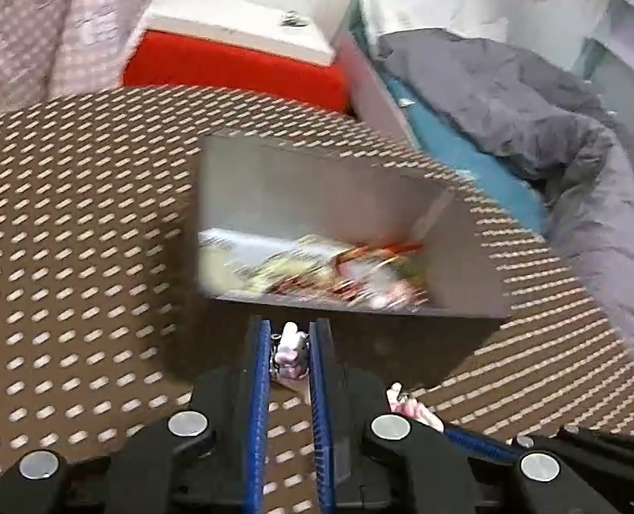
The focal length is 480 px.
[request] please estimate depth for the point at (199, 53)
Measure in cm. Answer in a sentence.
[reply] The point at (199, 53) sits 120 cm from the camera.
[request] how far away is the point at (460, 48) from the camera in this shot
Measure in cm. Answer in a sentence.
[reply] The depth of the point at (460, 48) is 137 cm.
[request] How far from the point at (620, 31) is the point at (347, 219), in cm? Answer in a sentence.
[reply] The direct distance between the point at (347, 219) and the point at (620, 31) works out to 213 cm.
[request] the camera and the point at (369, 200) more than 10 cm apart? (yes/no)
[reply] Yes.
